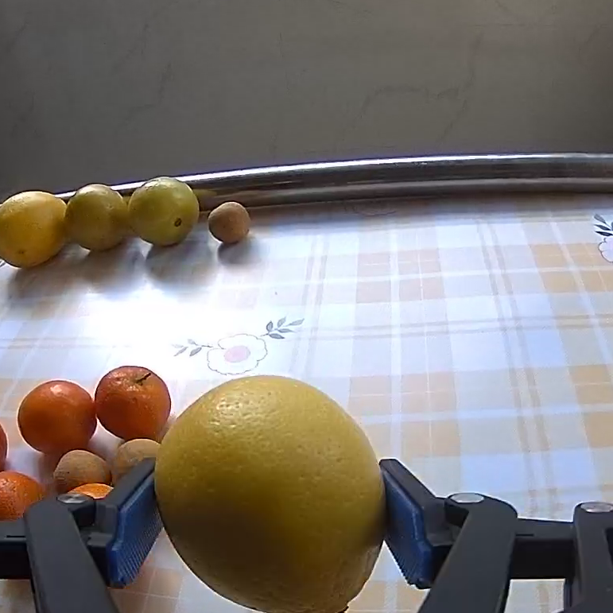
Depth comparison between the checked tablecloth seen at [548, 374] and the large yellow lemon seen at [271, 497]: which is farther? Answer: the checked tablecloth
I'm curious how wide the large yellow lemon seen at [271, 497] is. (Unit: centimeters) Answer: About 5.0cm, judging by the image.
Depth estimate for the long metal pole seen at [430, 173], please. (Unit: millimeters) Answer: I'd estimate 380mm.
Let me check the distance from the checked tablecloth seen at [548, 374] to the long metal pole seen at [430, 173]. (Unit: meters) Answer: That's roughly 0.180m.
